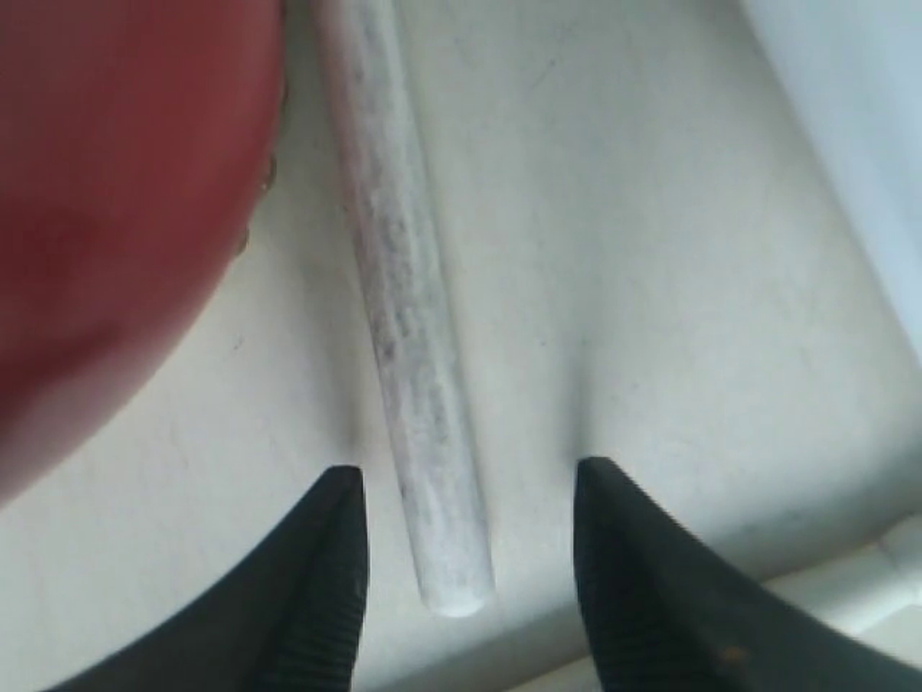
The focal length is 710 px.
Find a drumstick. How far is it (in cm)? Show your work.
Location: (411, 362)
Endpoints: (366, 312), (447, 298)
Apparent size = sqrt((447 - 366)^2 + (312 - 298)^2) = 82 px
Physical size ≈ 1.4 cm
Distance = focal length * physical size / apparent size = 710 * 1.4 / 82 = 12.1 cm
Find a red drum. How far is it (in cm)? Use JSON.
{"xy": [117, 189], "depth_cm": 6.7}
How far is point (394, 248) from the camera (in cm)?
12.3
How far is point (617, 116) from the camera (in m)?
0.120
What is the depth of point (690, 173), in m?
0.121
